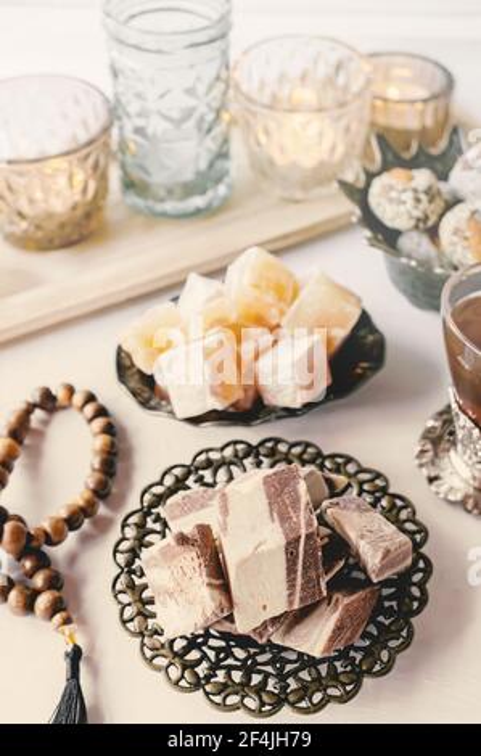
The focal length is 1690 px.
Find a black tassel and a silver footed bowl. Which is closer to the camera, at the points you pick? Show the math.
Black tassel: pixel (71, 692), depth ≈ 73.5 cm
Silver footed bowl: pixel (386, 238), depth ≈ 91.9 cm
Depths: 73.5 < 91.9
Closer to the camera: black tassel
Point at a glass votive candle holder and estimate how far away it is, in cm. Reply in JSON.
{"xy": [301, 111], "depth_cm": 100.2}
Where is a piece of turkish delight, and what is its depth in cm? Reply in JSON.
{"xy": [269, 544], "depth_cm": 72.5}
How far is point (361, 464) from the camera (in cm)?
84.2
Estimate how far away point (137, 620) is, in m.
0.76
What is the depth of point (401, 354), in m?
0.92
